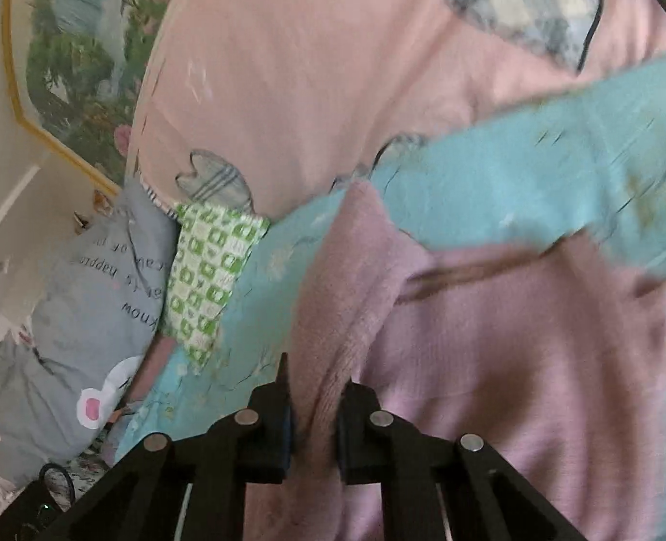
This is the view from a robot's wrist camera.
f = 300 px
How much distance separates the camera from pixel 303,472? No need to be exact.
8 cm
Pixel 462,269 is how far from the camera? No need to be exact.
20 cm
Camera distance of pixel 519,264? No need to be exact.
18 cm
